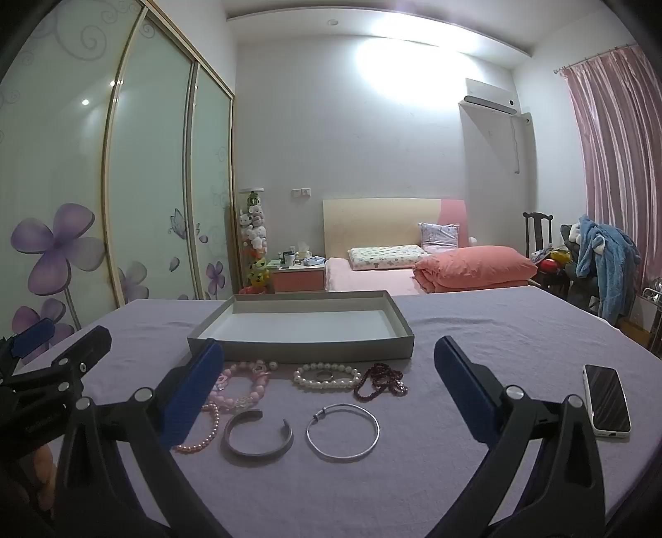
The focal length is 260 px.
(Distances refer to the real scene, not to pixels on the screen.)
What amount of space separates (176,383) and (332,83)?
279.4cm

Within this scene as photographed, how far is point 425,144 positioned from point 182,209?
2.268 meters

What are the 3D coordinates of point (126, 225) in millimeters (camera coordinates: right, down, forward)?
(-955, -207, 899)

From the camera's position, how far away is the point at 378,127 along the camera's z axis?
7.196ft

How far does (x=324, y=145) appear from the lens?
223.2 centimetres

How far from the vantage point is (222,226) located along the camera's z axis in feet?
6.837

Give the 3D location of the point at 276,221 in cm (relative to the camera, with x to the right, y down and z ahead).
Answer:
(-51.2, -46.3, 237.5)

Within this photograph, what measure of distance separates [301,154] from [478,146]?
6.352 feet

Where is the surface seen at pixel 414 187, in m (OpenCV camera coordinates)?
(0.829, -0.812, 2.315)

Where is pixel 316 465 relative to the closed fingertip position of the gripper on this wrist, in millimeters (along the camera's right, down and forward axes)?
(-12, 126, 36)

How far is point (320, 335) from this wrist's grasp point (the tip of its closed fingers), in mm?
279

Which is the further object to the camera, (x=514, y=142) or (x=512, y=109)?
(x=514, y=142)

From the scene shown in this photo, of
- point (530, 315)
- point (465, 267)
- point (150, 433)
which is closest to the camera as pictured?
point (150, 433)

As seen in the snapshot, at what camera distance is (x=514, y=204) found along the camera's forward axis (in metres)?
2.341

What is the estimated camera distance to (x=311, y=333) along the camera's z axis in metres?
0.408

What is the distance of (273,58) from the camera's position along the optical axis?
1.994 m

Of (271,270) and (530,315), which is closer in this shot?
(530,315)

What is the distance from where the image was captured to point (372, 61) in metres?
2.013

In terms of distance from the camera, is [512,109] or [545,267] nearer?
[545,267]

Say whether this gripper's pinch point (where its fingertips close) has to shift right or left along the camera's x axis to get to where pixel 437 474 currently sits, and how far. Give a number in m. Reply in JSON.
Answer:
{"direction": "right", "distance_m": 0.085}

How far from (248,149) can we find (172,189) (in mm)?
1157

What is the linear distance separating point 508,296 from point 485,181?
244.0 cm

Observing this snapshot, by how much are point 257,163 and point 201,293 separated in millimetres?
1366

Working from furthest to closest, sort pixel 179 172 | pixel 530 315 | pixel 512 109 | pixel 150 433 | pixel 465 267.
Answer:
pixel 512 109
pixel 179 172
pixel 465 267
pixel 530 315
pixel 150 433

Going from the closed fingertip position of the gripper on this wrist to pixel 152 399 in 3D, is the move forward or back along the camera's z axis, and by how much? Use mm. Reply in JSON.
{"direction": "back", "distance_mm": 73}

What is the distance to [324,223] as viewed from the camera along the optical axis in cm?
231.6

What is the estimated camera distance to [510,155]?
2.225m
